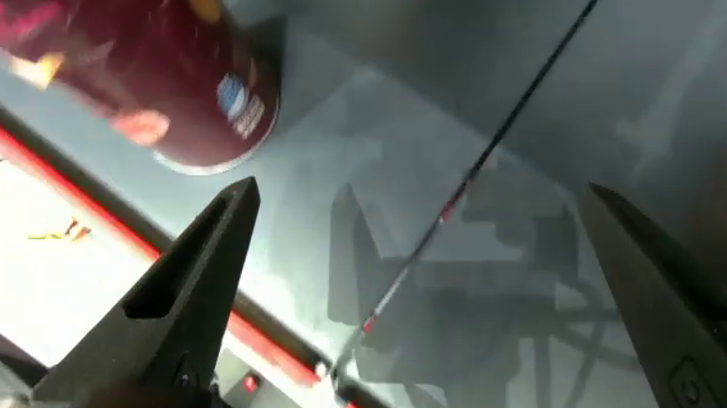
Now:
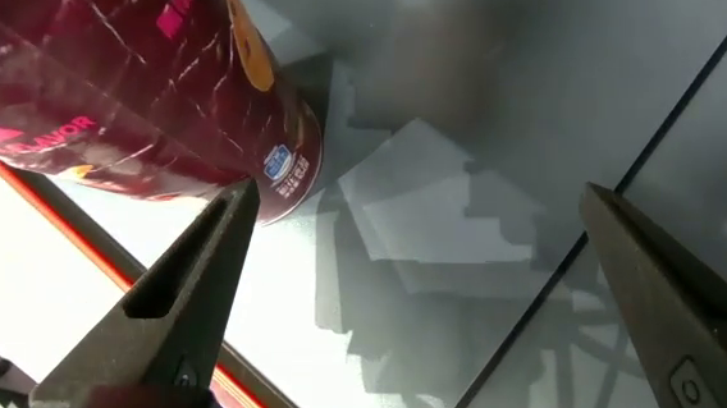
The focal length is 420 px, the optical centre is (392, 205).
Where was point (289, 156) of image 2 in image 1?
[242, 91]
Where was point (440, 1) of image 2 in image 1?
out of view
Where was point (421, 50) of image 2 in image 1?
[367, 8]
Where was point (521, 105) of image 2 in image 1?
[457, 50]
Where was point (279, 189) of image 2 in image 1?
[236, 126]
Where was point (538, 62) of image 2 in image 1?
[471, 12]
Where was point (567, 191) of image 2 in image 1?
[500, 121]
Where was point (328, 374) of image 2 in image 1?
[293, 288]
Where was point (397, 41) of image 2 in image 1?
[345, 1]
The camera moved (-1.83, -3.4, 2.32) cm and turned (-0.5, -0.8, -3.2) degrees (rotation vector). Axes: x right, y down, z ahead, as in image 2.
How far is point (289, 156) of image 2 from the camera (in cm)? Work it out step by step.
Same point in image 1: (242, 91)
Lens distortion: small
Corrected for the turn = (242, 91) rotated by (0.5, 0.8, 3.2) degrees = (255, 80)
Parallax in y = 80 − 156 = -76 px
Pixels from centre = 80 − 205 = -125 px
Depth = (focal length × move down − pixels from centre × move ahead) ÷ parallax = (420 × (-3.4) − (-125) × 2.32) ÷ (-76) = (-1428 − (-290)) ÷ (-76) = -1138 ÷ (-76) = 15.0 cm
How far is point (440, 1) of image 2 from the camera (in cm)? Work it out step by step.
Same point in image 1: out of view, so can't triangulate
Estimated depth ≈ 20.3 cm
